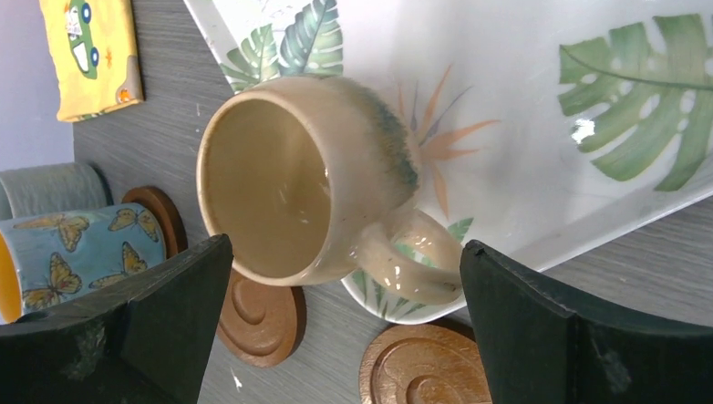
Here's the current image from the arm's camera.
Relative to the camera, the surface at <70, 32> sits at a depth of 41.4 cm.
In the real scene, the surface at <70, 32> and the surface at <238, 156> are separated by 36.6 cm, point to point.
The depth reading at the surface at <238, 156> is 19.6 cm.
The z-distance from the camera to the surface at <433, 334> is 22.6 cm.
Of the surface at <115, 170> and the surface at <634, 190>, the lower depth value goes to the surface at <634, 190>.
